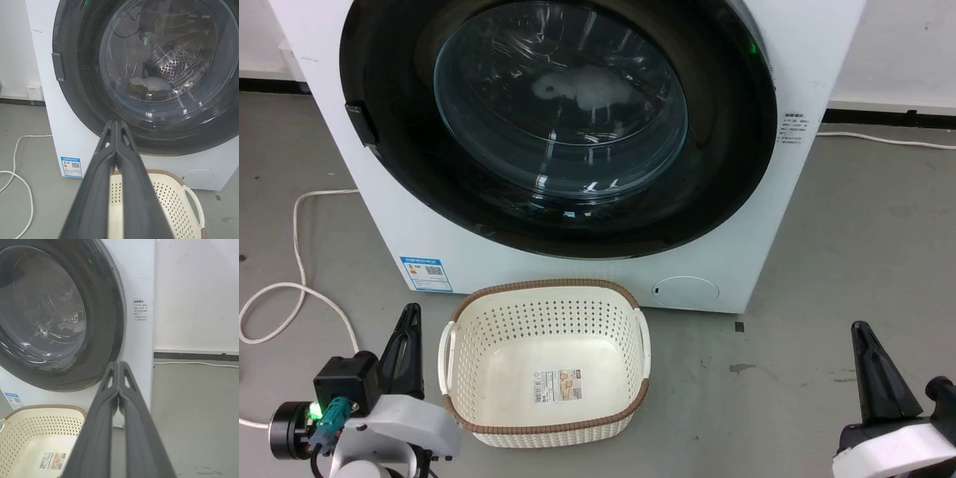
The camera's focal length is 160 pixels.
Q1. Depth of the spot at (37,384) from the viewer? Report lengths in cm.
A1. Close to 51 centimetres.

Q2. In the actual world, the white wall located at (235,288) is how far from the spot at (137,273)? Report lengths in cm.
A2. About 68 centimetres, straight-line.

Q3. Let me know the depth of the white wall located at (235,288). Report lengths in cm.
A3. About 75 centimetres.

Q4. Now find how far the spot at (186,325) is from the spot at (37,384). Report lengths in cm.
A4. ~77 centimetres

Q5. how far the spot at (235,416) from the spot at (202,291)
Report lengths in cm.
A5. About 57 centimetres.

Q6. How far does the camera sit from the spot at (235,416)? Report lengths in cm.
A6. Looks like 65 centimetres.

Q7. How far is the spot at (172,307) to the spot at (67,328)? Report lengths in cm.
A7. It comes to 61 centimetres.

Q8. Depth to the spot at (202,291), please. Report lengths in cm.
A8. About 79 centimetres.

